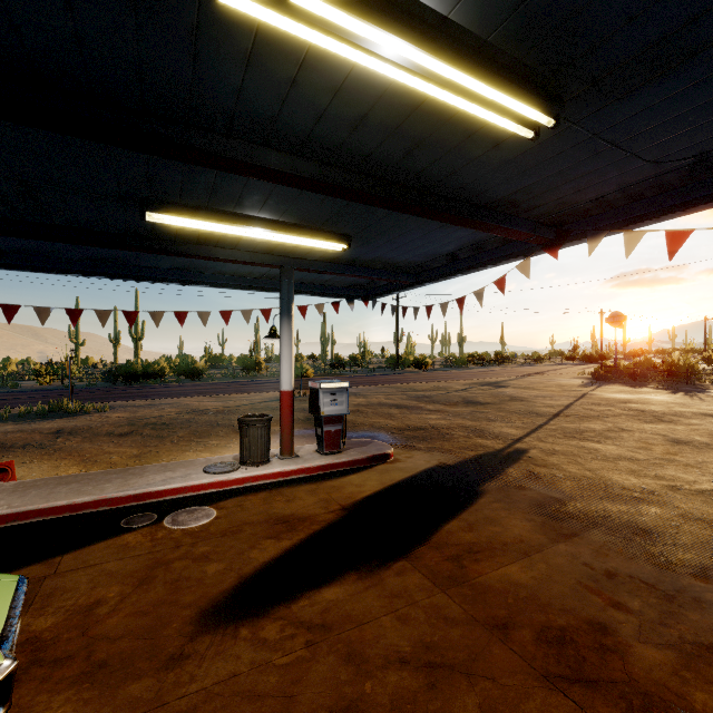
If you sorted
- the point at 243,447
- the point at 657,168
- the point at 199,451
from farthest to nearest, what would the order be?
the point at 199,451 → the point at 243,447 → the point at 657,168

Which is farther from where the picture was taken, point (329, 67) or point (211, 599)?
point (211, 599)

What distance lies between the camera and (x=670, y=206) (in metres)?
4.32

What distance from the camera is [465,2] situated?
6.72 feet

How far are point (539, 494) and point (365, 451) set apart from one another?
11.1 ft

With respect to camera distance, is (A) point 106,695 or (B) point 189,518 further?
(B) point 189,518

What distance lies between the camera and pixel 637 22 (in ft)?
7.12

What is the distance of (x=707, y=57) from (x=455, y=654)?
182 inches

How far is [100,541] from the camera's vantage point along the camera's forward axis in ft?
14.3

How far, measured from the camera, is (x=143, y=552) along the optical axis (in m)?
4.14

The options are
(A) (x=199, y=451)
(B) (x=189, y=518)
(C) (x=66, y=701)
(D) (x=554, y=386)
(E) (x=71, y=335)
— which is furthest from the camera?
(E) (x=71, y=335)

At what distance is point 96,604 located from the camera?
129 inches

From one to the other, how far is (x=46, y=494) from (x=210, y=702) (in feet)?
15.7

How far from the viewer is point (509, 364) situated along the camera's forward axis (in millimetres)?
44094

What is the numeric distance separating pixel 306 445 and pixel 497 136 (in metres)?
6.96

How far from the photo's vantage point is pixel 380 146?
3.45 m

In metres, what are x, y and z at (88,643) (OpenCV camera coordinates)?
(-2.12, 2.27, 2.83)

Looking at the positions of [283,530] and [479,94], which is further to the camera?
[283,530]

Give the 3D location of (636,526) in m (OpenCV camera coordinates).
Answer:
(3.75, 2.28, 4.78)

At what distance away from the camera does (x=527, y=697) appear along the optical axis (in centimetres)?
237

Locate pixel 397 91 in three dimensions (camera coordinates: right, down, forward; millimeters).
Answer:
(312, -2032, 2738)

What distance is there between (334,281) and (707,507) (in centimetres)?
845

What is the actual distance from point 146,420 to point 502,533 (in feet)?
35.4
